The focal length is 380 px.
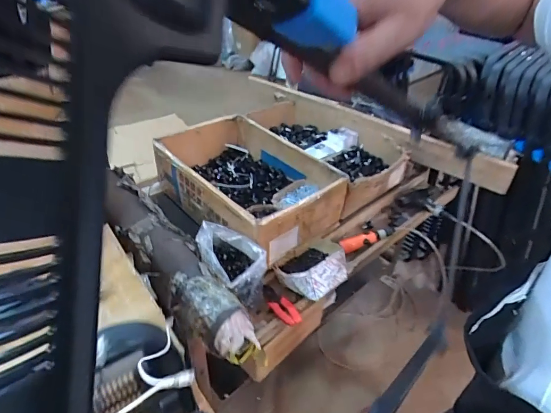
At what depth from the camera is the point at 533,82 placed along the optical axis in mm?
1165

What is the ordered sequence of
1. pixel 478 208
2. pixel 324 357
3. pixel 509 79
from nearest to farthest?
pixel 509 79
pixel 478 208
pixel 324 357

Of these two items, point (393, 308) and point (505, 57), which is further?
point (393, 308)

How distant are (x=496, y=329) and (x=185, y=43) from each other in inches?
15.42

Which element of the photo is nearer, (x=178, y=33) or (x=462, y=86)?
(x=178, y=33)

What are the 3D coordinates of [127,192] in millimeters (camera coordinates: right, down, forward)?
(-374, -34, 949)

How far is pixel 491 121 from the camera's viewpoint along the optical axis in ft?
4.12

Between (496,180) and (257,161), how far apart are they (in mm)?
791

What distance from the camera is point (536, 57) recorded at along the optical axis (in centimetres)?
116.6

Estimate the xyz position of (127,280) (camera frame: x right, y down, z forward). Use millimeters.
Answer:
(-249, 124, 633)

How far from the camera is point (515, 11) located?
39.7 cm

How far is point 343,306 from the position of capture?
5.255 feet

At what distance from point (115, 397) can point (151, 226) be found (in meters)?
0.47

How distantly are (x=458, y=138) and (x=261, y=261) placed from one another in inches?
33.12

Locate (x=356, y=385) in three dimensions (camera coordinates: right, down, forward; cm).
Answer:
(31.3, 69.5, 146.1)

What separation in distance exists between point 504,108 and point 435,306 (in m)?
0.97

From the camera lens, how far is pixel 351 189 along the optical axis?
1.09 meters

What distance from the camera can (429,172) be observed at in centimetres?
141.0

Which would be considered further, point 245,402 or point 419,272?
point 419,272

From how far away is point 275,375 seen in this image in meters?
1.42

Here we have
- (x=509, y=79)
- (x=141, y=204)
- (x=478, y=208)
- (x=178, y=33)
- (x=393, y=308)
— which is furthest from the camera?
(x=393, y=308)

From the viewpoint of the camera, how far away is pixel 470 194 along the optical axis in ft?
4.30

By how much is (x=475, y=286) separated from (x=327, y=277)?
2.449 feet
